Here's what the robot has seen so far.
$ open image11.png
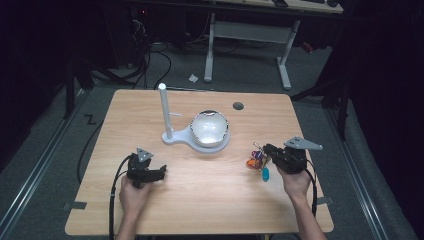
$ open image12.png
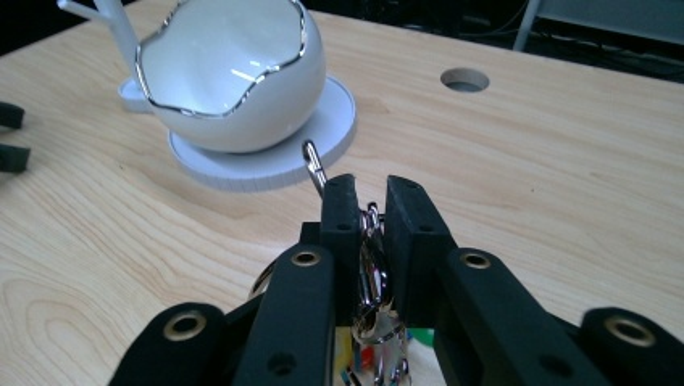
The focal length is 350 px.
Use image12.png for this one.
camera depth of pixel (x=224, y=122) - 23cm.
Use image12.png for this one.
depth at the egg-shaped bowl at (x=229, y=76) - 31cm.
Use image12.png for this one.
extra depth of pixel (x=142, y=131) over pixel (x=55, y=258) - 9cm.
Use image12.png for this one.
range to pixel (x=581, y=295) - 20cm.
